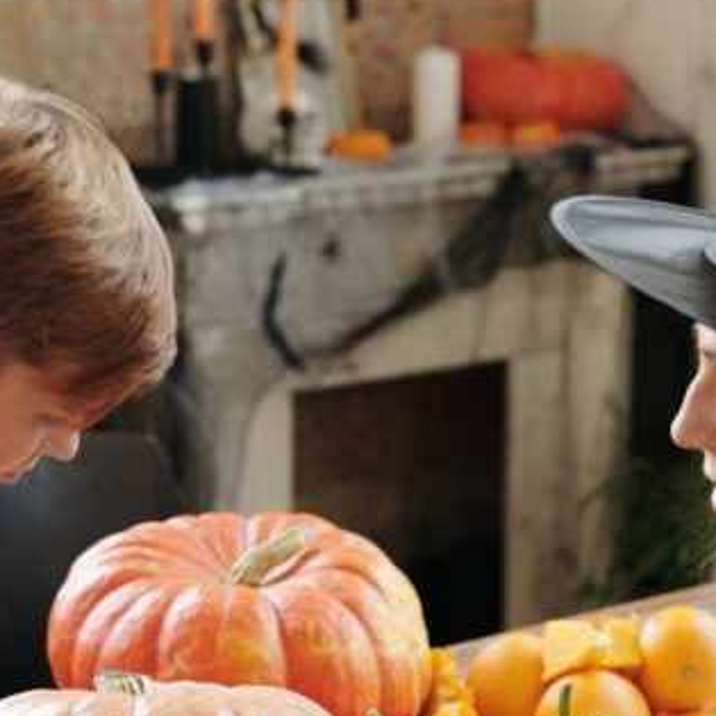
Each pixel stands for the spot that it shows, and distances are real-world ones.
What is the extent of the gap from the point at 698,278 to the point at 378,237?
2127mm

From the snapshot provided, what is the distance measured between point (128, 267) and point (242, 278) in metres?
1.79

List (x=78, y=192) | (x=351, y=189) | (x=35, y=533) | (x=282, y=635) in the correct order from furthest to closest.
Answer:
(x=351, y=189), (x=35, y=533), (x=282, y=635), (x=78, y=192)

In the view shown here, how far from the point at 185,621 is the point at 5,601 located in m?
0.53

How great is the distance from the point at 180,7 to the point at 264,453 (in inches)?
28.6

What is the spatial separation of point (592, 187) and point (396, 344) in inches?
16.3

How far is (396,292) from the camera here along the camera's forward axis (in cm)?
351

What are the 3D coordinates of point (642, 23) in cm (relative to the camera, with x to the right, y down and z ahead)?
(49, -57, 375)

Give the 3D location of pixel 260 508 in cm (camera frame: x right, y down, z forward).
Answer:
(-16, 24, 351)

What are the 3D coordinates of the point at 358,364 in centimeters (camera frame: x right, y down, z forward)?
(0, 1, 353)

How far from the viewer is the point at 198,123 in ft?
10.9

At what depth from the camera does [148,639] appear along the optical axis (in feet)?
6.15

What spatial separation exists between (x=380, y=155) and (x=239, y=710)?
203cm

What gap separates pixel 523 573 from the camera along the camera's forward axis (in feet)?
12.7

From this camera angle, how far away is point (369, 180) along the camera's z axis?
3393 millimetres

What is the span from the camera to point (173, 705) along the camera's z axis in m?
1.56

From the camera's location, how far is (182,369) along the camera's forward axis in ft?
10.9

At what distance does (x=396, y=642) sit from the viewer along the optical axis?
1.93 meters

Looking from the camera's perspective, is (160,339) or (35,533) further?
(35,533)

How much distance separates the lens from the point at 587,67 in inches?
146

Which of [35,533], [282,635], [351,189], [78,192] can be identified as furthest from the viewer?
[351,189]

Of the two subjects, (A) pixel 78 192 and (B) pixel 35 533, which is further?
(B) pixel 35 533

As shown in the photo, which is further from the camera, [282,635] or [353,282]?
[353,282]
